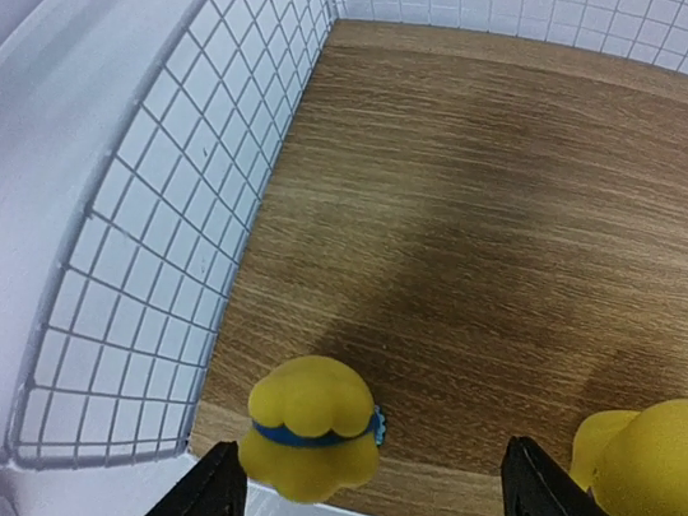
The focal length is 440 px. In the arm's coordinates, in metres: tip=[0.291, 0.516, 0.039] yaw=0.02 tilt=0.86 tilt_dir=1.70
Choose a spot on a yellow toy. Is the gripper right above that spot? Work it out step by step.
Yellow toy: at (312, 440)
Spot straight below the gripper: (373, 466)
Error right in the image ~ -0.009 m
Error up in the image ~ 0.007 m
Image right, in the arm's axes = (cos(yaw), sin(yaw)) = (cos(0.02), sin(0.02)) = (1.000, 0.020)
Image up, in the arm's axes = (-sin(yaw), cos(yaw)) = (-0.020, 1.000)
Move = error right * image right + error up * image up = -0.009 * (1.000, 0.020) + 0.007 * (-0.020, 1.000) = (-0.009, 0.007) m
Target = tip + move = (0.291, 0.516) + (-0.009, 0.007) = (0.282, 0.523) m
Length of the move = sqrt((-0.009)**2 + 0.007**2) = 0.011 m
Lined up (within 0.02 m)? 0.011 < 0.02, so yes
